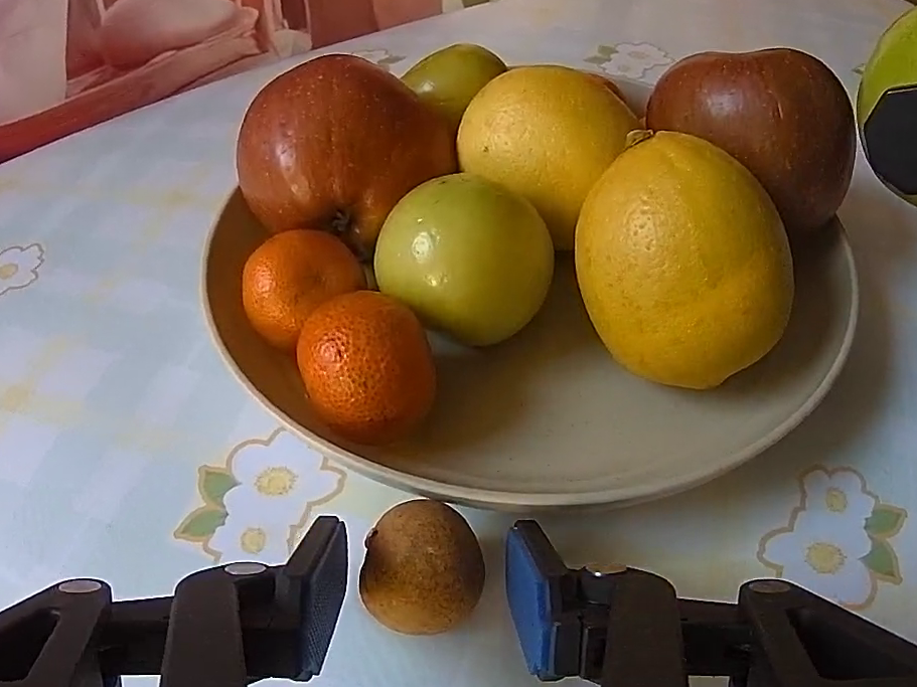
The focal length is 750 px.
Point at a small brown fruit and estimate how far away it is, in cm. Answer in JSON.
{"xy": [423, 573], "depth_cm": 14.1}
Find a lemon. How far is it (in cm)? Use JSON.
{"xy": [685, 270], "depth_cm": 15.9}
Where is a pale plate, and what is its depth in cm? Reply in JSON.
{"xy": [535, 423], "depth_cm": 18.7}
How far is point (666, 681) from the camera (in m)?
0.072
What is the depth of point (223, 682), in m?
0.073
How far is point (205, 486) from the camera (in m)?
0.187
